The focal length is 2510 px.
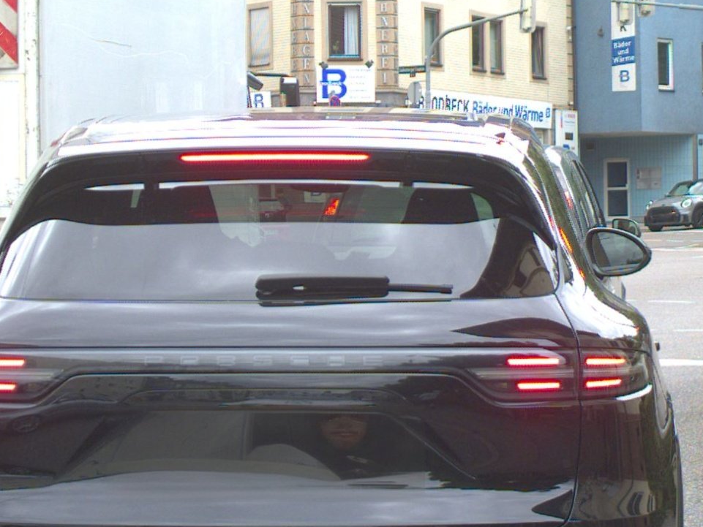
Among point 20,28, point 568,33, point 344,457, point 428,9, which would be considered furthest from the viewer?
point 568,33

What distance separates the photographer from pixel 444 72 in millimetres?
70425

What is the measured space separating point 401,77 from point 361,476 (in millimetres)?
63659

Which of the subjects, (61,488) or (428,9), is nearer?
(61,488)

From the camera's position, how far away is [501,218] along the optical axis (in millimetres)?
5526

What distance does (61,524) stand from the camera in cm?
568

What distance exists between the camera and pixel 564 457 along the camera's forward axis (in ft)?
18.2

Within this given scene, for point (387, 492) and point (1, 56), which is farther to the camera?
point (1, 56)

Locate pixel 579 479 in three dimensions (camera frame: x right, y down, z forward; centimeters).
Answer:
(51, 48, 564)

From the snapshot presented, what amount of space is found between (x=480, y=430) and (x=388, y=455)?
0.22 metres

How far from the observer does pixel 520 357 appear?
5632 millimetres

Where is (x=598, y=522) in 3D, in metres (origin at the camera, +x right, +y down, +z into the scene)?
(0.55, 0.58, 5.64)

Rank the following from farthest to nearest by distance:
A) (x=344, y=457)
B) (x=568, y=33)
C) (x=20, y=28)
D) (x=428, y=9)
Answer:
(x=568, y=33) > (x=428, y=9) > (x=20, y=28) > (x=344, y=457)

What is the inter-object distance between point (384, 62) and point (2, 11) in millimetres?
56518

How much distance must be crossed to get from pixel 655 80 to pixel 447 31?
30.7 feet

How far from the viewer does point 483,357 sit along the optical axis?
564 centimetres

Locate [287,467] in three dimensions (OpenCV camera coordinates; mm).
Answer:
(-142, 448, 5551)

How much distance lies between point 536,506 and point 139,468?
890 millimetres

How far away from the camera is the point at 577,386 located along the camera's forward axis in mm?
5673

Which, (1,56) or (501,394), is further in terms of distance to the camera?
(1,56)

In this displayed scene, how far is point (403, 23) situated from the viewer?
69.0m

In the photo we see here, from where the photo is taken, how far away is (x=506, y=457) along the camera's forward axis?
5668 mm

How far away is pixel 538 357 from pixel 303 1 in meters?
64.3
